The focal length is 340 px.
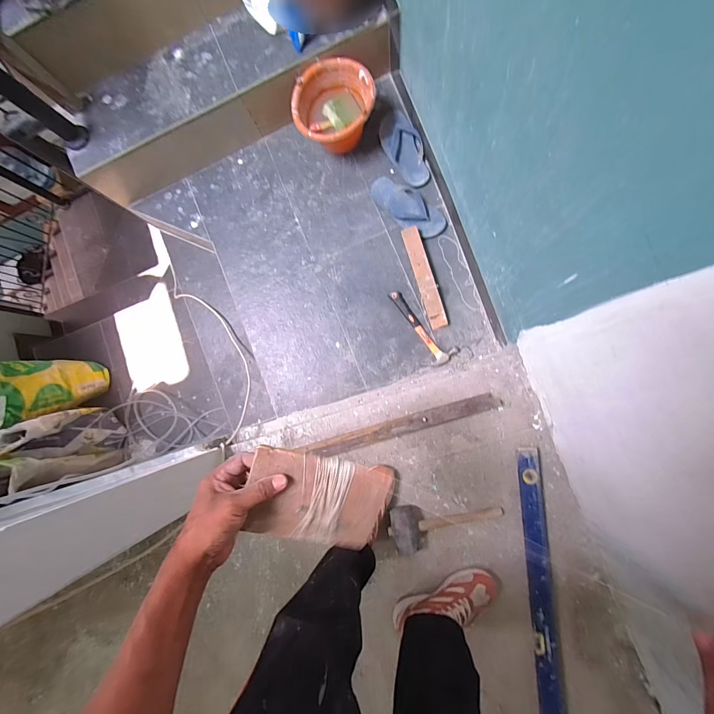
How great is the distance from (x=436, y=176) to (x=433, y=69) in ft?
0.973

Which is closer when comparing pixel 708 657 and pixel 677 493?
pixel 708 657

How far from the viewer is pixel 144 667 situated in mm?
314

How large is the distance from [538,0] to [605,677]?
1425mm

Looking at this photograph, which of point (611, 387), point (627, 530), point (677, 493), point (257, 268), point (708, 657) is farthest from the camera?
point (257, 268)

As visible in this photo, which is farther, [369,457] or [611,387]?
[369,457]

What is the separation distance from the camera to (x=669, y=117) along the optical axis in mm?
345

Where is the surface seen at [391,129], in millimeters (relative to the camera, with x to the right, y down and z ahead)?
(118, -780, 1181)

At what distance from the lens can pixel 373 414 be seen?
1.007 metres

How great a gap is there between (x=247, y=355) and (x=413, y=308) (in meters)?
0.697

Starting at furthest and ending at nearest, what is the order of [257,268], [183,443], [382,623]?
[183,443] → [257,268] → [382,623]

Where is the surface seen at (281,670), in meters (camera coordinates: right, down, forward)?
(-0.107, 0.441, 0.485)

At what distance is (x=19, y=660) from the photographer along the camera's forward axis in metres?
1.092

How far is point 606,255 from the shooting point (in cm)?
49.6

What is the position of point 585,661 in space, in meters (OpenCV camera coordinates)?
(0.592, 0.789, 0.893)

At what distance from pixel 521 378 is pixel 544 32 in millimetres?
724

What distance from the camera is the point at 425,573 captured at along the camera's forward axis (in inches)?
37.20

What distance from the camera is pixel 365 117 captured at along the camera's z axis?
1.055m

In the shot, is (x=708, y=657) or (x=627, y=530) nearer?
(x=708, y=657)

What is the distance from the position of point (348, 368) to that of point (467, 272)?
50.5cm

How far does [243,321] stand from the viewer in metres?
1.218

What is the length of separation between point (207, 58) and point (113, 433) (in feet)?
5.075

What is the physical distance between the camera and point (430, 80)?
92.8 centimetres
